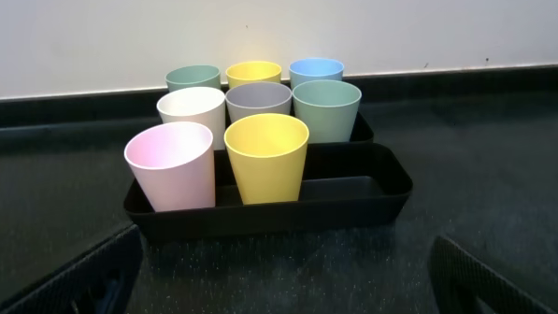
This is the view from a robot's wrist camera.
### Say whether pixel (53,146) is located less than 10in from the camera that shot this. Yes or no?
no

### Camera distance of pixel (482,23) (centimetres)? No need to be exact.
50cm

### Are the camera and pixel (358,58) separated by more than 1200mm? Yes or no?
no

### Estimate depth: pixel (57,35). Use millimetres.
444mm

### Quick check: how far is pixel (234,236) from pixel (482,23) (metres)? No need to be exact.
0.52m

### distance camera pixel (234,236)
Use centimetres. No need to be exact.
29cm

